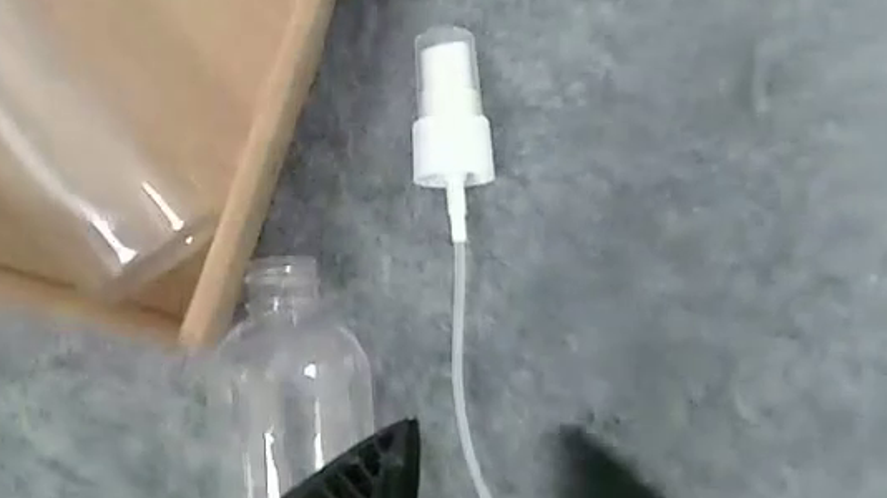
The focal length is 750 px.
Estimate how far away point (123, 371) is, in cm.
21.2
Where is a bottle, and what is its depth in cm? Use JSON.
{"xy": [298, 392], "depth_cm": 22.2}
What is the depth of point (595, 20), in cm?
24.6
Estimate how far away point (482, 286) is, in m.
0.234
